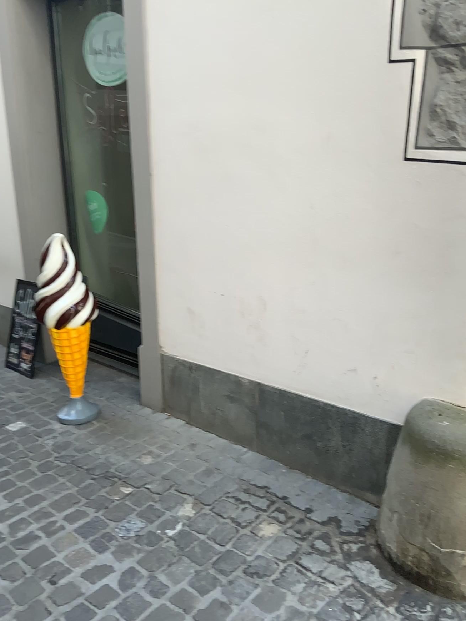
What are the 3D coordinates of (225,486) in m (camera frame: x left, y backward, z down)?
(0.03, -2.26, 0.70)

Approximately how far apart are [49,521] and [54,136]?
236cm

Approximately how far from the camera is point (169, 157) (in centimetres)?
249

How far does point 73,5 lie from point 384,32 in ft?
7.78

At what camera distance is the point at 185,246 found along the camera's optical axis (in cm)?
254

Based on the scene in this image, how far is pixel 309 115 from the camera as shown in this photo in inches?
75.6

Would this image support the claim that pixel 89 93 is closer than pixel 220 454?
No

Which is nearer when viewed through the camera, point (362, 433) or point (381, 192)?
point (381, 192)

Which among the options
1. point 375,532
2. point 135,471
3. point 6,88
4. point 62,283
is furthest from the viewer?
point 6,88

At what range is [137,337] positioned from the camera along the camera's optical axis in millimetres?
3435

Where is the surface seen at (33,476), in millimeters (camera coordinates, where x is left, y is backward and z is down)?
(851, -2451, 707)

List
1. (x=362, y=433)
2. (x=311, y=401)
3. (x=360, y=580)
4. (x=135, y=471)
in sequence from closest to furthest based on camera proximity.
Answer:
(x=360, y=580) < (x=362, y=433) < (x=311, y=401) < (x=135, y=471)

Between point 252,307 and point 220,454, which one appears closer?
point 252,307

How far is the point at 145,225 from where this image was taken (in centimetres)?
268

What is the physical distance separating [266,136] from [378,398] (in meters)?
1.02

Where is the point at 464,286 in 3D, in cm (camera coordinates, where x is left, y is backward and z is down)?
(-68, -168, -7)

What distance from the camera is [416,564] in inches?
66.8

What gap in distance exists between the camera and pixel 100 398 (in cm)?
318

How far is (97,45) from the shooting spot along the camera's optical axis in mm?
3148

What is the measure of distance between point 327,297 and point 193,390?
96 cm

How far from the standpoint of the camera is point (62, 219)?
3715 mm

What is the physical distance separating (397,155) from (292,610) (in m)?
1.38

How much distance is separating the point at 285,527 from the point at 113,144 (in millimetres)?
2916
